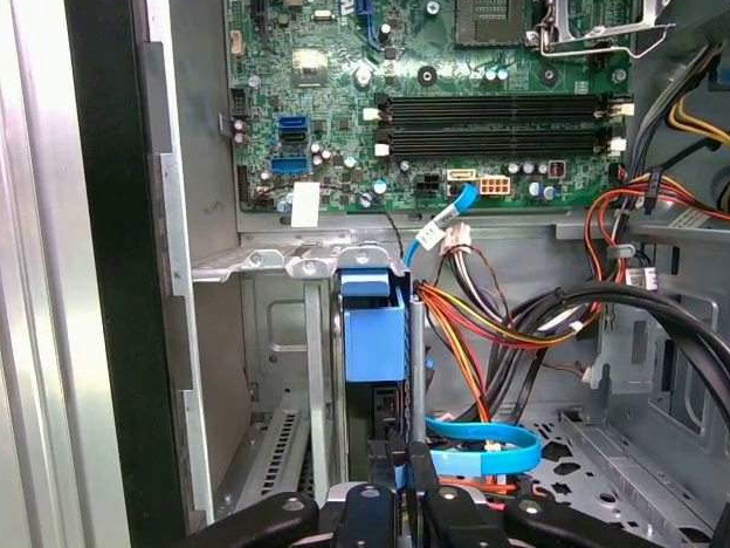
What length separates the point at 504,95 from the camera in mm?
287

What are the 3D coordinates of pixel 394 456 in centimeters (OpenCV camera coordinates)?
(0.9, 5.7, 14.4)

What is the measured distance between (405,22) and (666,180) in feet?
0.595

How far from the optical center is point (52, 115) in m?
0.304

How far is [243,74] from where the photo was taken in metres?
0.287

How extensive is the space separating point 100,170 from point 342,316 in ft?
0.293

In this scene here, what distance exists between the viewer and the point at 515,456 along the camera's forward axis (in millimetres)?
163

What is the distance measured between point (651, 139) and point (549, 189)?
0.069m

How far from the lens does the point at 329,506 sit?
0.109m

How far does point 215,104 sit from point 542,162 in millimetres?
202

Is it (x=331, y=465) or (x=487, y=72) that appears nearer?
(x=331, y=465)

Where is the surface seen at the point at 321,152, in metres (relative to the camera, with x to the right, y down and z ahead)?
(-0.027, -0.076, 0.291)

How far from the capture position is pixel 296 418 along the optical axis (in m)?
0.308

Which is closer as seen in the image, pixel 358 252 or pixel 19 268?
pixel 358 252

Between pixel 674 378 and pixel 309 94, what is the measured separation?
295 mm

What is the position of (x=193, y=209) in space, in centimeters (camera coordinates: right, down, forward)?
(-8.5, -3.2, 23.0)

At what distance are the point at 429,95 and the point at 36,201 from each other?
272mm

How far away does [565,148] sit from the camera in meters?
0.291

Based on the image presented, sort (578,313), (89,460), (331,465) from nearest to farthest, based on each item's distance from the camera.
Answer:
(331,465) → (578,313) → (89,460)

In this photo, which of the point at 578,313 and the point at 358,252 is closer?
the point at 358,252

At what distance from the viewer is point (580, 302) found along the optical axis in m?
0.263

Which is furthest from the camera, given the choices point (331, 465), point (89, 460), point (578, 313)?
point (89, 460)

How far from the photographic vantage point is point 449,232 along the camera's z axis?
30.4 centimetres
